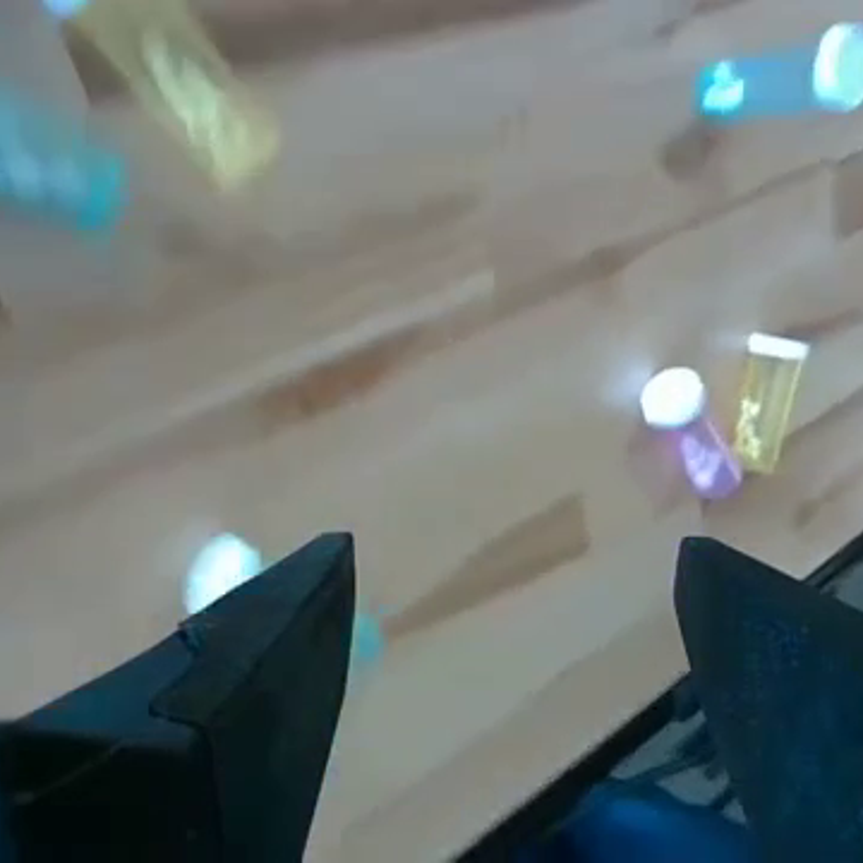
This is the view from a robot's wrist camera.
- Which way should I jog the tool to line it up with the pink bottle at (677, 391), left or right?
- right
- How far ahead of the fingertips, along the approach axis, is the pink bottle at (677, 391) (centimeters)? Roughly is fine.
- 22 cm
